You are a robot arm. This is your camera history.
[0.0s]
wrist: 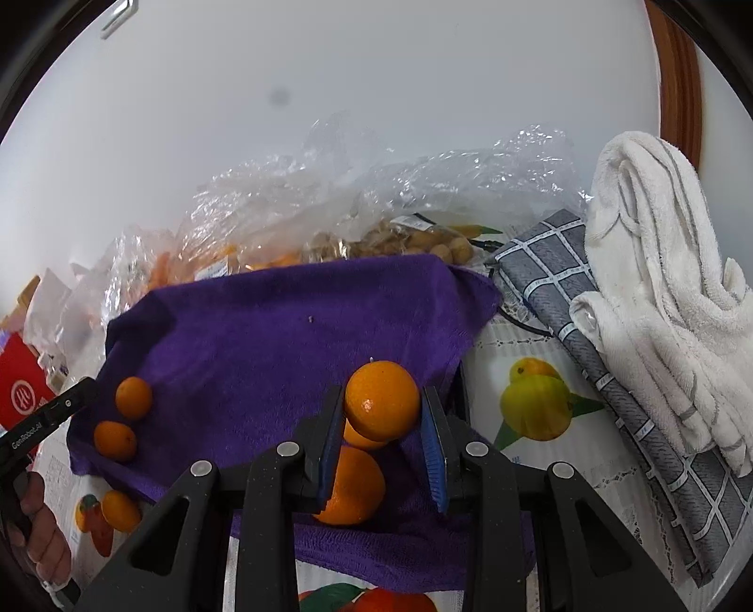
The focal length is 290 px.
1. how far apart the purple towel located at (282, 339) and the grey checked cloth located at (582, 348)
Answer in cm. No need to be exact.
22 cm
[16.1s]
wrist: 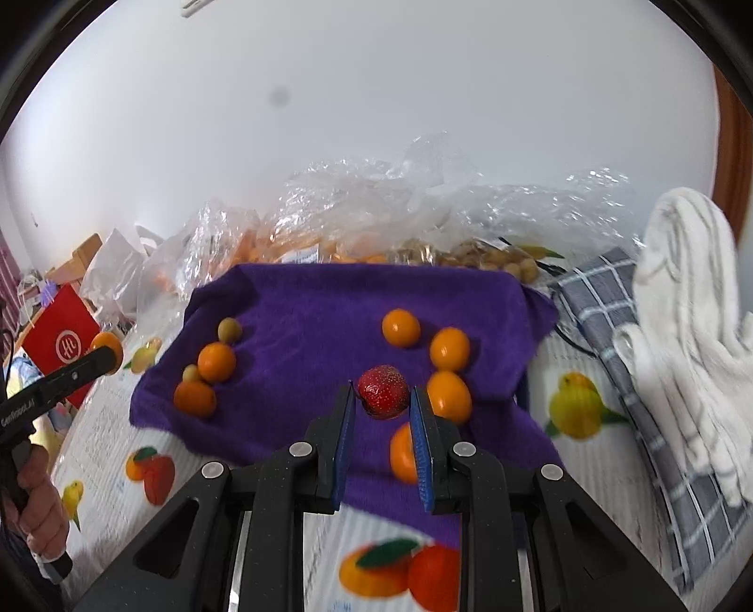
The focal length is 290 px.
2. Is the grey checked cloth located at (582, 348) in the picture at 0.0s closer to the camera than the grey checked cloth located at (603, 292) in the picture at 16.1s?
yes
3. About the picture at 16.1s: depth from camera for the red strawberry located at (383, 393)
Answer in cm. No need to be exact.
11 cm
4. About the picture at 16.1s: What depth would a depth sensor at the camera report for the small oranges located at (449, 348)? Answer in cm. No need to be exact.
21 cm
